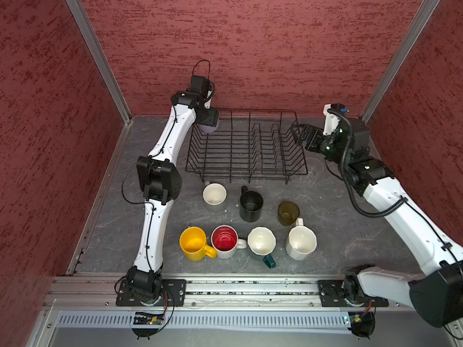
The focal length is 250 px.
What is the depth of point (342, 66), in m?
1.053
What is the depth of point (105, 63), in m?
1.023
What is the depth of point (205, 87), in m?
0.802
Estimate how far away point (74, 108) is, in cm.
87.0
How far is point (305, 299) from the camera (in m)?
0.747
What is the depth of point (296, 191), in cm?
98.9
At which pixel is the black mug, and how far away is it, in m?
(251, 202), 0.913 m
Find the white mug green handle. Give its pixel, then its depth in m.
(262, 240), 0.825 m
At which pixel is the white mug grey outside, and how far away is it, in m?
(213, 193), 0.909 m
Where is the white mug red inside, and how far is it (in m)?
(225, 239), 0.856 m
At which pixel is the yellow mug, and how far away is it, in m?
(193, 240), 0.840 m
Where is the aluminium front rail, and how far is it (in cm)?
(203, 291), 76.5 cm
